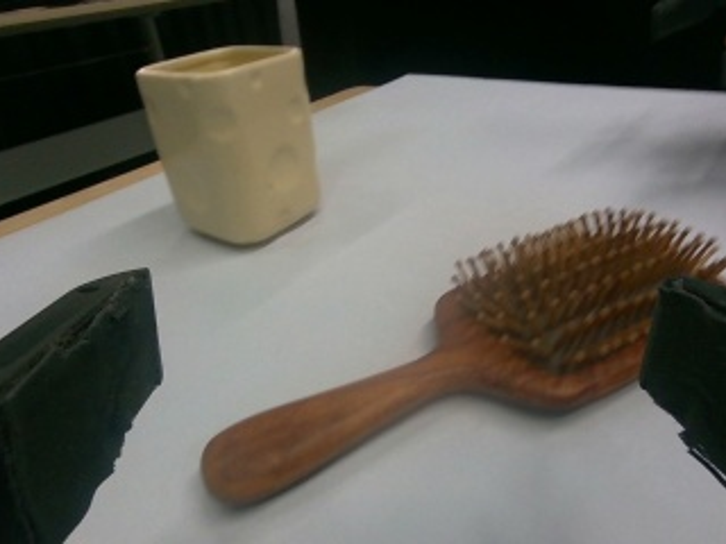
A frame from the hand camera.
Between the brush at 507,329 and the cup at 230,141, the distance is 18.6 centimeters.
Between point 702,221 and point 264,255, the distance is 27.6 centimeters.
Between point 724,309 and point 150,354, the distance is 9.3 centimeters.
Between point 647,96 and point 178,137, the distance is 48.9 centimeters.
